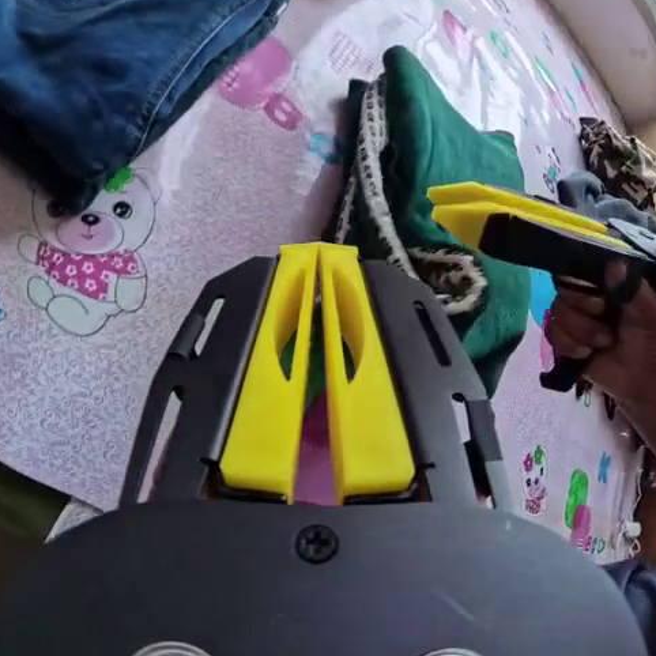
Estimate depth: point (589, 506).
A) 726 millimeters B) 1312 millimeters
A
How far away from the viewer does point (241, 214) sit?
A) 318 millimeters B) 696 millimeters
A
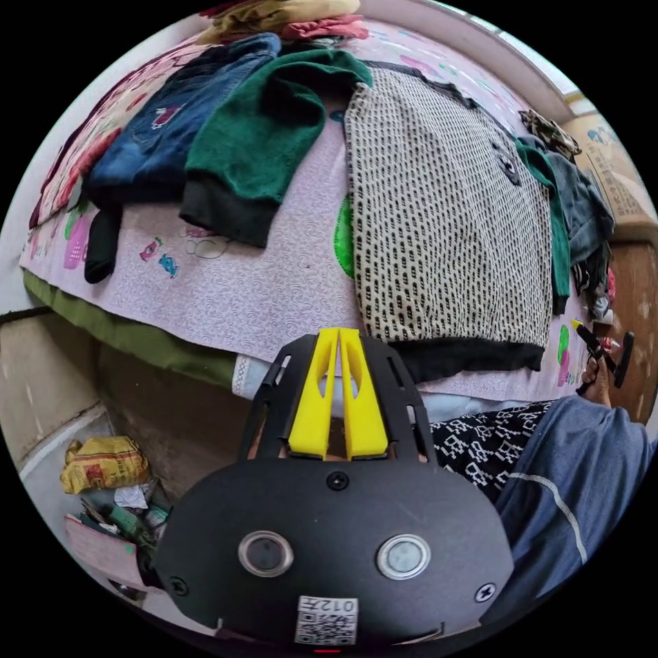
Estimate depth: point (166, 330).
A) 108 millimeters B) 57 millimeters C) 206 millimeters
C
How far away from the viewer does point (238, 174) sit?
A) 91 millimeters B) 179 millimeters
B
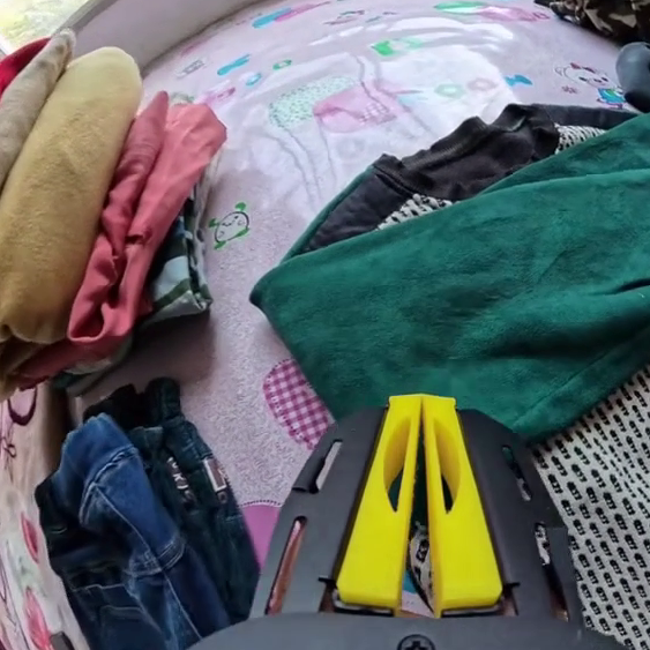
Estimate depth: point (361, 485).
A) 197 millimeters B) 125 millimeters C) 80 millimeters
C
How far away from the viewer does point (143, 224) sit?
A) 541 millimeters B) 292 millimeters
B
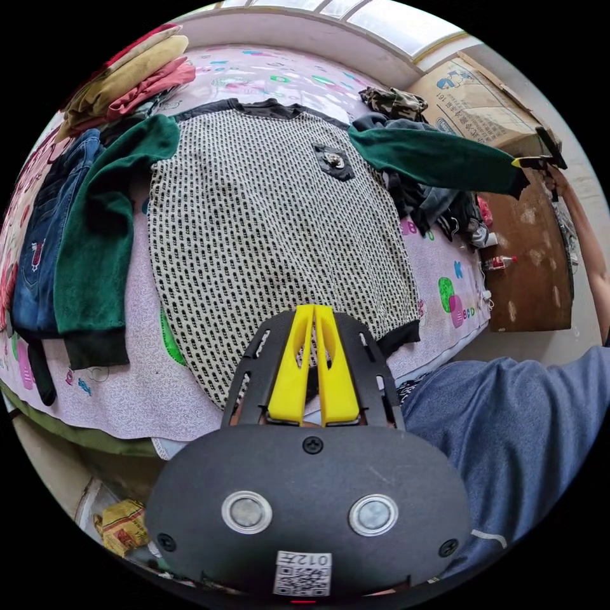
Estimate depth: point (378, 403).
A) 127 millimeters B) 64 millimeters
B
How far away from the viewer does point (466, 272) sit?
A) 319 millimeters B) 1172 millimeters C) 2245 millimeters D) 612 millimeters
D
